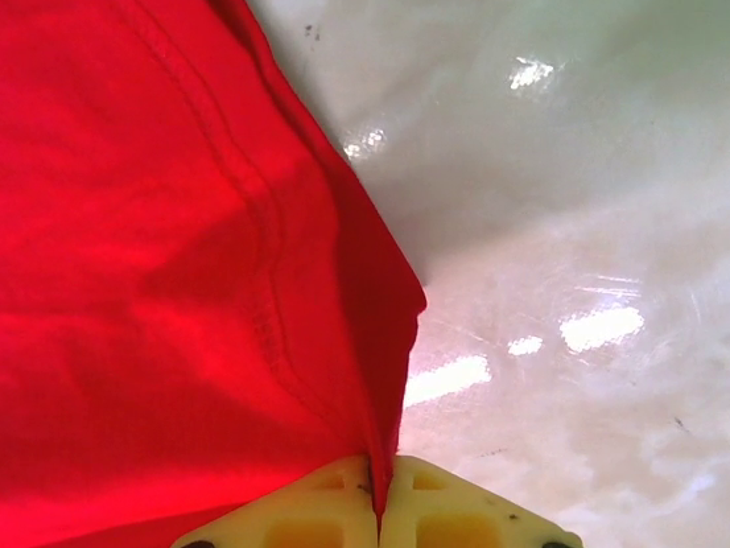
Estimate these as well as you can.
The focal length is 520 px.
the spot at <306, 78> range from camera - 11.6 cm
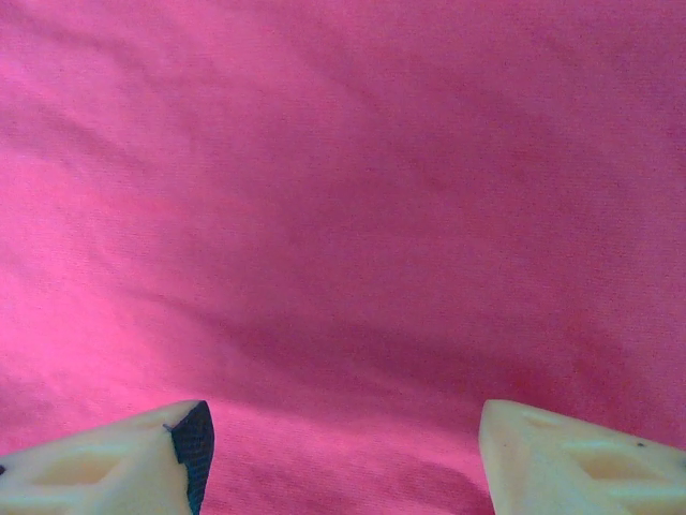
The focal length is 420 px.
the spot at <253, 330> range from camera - 10.1 cm
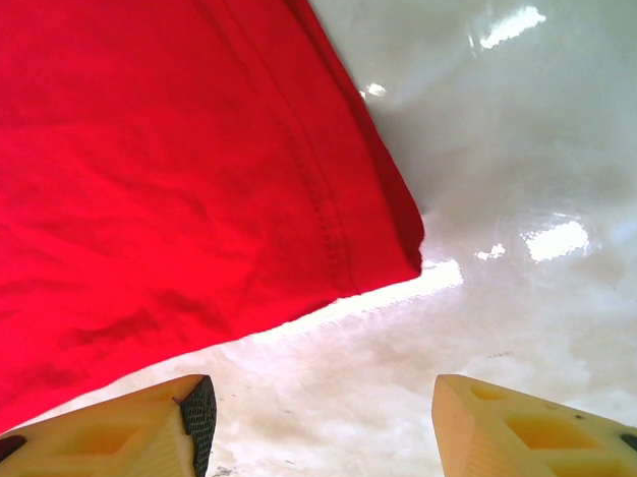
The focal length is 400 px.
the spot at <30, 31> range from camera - 11.1 cm
